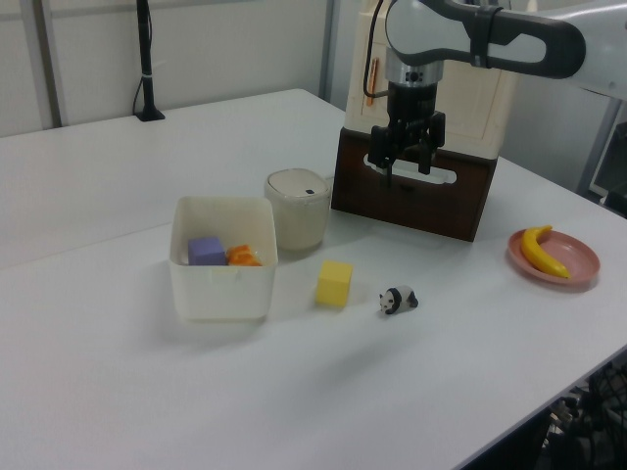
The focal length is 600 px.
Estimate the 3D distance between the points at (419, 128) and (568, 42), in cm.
34.3
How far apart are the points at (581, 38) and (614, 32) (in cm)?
3.1
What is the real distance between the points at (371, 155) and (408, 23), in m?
0.252
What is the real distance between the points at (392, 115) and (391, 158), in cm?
6.6
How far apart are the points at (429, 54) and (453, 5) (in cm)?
6.1
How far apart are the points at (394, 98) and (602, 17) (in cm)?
34.1
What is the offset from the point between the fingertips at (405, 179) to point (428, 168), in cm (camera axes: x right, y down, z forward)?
4.1, -1.9, 1.0
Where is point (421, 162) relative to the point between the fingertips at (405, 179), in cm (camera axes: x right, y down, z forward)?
3.1, -3.2, 1.8
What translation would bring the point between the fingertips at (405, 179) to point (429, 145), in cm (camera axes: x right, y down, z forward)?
3.6, -5.4, -2.4
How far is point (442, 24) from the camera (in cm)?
70.0
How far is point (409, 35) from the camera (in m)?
0.727
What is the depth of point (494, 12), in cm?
66.6
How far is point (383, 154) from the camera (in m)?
0.922
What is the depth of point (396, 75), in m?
0.880
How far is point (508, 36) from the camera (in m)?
0.652
